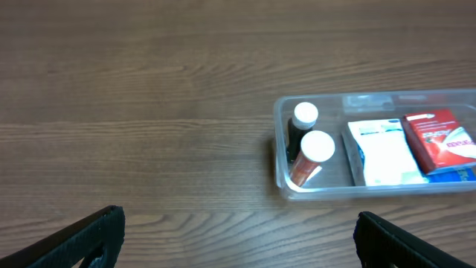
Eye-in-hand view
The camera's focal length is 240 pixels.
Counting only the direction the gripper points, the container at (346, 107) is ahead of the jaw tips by 25.8 cm.
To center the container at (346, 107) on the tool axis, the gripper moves 15.4 cm right and 4.5 cm down.
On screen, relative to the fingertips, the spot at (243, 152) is higher.
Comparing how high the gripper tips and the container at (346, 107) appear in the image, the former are lower.
